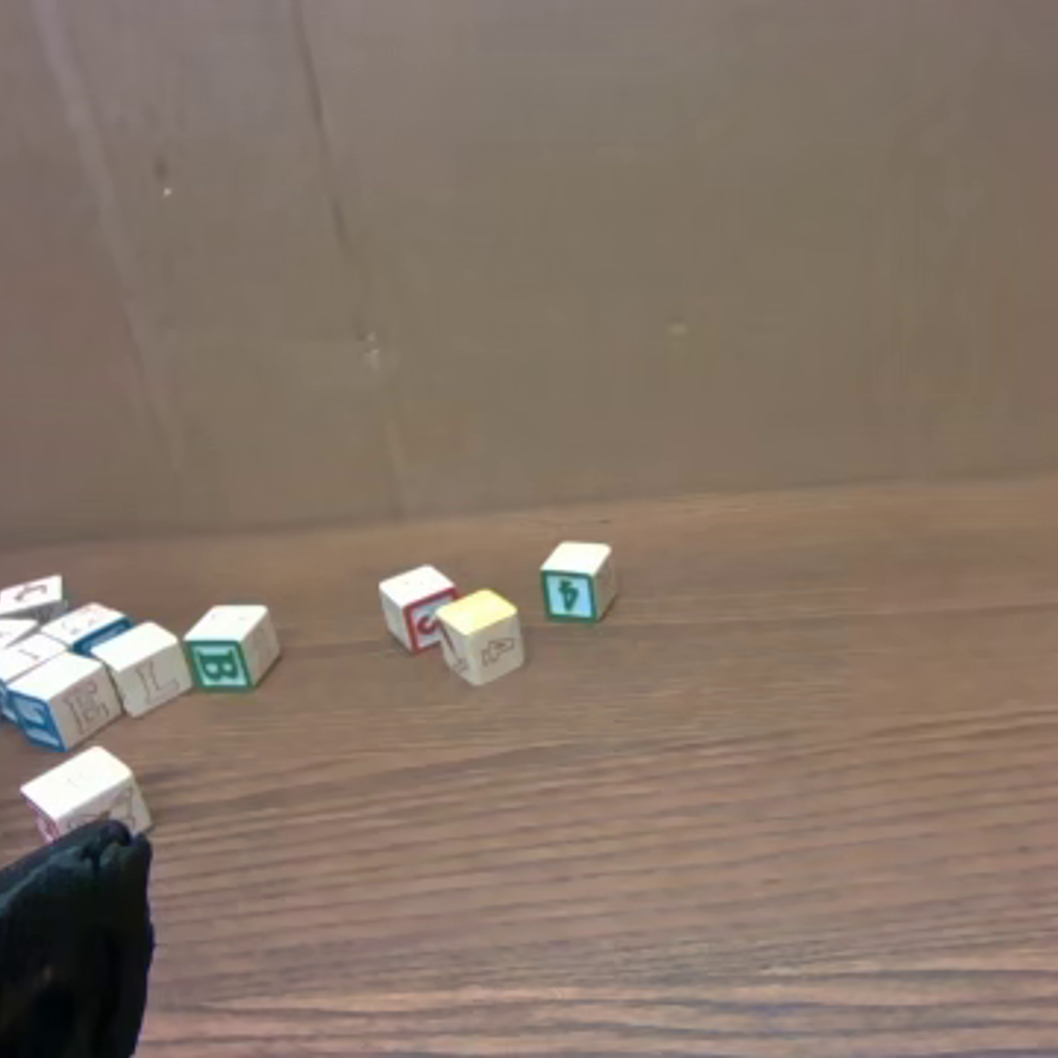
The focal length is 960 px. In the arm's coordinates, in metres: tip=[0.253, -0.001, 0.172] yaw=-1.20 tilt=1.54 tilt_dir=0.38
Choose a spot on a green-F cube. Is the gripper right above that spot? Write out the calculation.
Green-F cube: at (580, 568)
Where the gripper would land: below the picture
Error right in the picture ≈ -0.053 m
Error up in the picture ≈ 0.354 m
Picture right, in the arm's axes = (cos(yaw), sin(yaw)) = (cos(-1.20), sin(-1.20)) = (0.362, -0.932)
Picture up, in the arm's axes = (-sin(yaw), cos(yaw)) = (0.932, 0.362)
Move = error right × picture right + error up × picture up = -0.053 × (0.362, -0.932) + 0.354 × (0.932, 0.362) = (0.311, 0.178) m
Target = tip + move = (0.253, -0.001) + (0.311, 0.178) = (0.564, 0.177) m
Length of the move = √(0.311² + 0.178²) = 0.358 m
Lined up (within 0.02 m)? 0.358 ≥ 0.02, so no
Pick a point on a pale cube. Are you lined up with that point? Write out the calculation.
Pale cube: at (83, 794)
Where the gripper would land: below the picture
Error right in the picture ≈ -0.230 m
Error up in the picture ≈ 0.203 m
Picture right, in the arm's axes = (cos(yaw), sin(yaw)) = (cos(-1.20), sin(-1.20)) = (0.362, -0.932)
Picture up, in the arm's axes = (-sin(yaw), cos(yaw)) = (0.932, 0.362)
Move = error right × picture right + error up × picture up = -0.230 × (0.362, -0.932) + 0.203 × (0.932, 0.362) = (0.106, 0.288) m
Target = tip + move = (0.253, -0.001) + (0.106, 0.288) = (0.359, 0.287) m
Length of the move = √(0.106² + 0.288²) = 0.307 m
Lined up (within 0.02 m)? 0.307 ≥ 0.02, so no
